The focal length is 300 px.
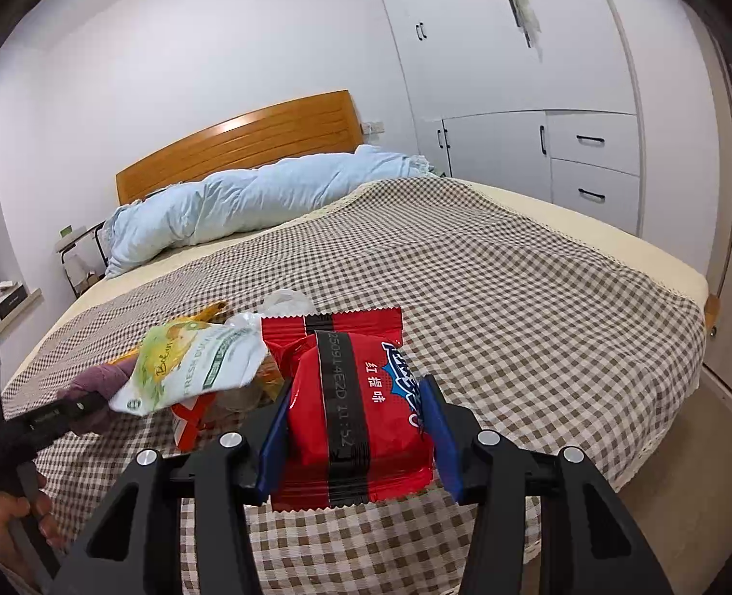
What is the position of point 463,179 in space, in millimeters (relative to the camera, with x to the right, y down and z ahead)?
(594, -721, 1642)

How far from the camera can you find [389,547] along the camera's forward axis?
0.124 meters

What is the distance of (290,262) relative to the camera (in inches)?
21.12

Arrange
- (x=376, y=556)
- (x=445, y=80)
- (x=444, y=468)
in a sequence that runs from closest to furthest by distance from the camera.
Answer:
(x=444, y=468), (x=376, y=556), (x=445, y=80)

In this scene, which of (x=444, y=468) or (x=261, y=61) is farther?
(x=261, y=61)

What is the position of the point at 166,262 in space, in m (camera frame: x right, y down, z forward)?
(-0.742, -0.135, 0.924)

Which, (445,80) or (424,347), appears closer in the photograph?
(424,347)

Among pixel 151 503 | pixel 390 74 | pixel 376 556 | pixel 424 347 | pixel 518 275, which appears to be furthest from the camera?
pixel 390 74

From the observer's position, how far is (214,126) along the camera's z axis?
1.560 m

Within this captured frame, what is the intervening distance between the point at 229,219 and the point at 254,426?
3.033 feet

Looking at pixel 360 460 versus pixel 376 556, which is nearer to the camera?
pixel 360 460

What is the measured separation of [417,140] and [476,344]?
216.4 centimetres

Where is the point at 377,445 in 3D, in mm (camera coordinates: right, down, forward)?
(4, 49, 90)

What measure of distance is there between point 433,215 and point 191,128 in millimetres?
1924

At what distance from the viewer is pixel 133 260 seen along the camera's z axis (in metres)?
1.010

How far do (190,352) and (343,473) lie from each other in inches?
7.23

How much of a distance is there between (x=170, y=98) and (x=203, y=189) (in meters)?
1.441

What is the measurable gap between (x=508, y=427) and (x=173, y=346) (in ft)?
0.902

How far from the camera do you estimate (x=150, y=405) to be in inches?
7.27

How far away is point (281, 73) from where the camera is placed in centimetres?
157.6

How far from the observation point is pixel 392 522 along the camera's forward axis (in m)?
0.137

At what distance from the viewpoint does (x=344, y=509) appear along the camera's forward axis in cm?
14.9

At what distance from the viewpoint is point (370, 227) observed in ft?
2.081
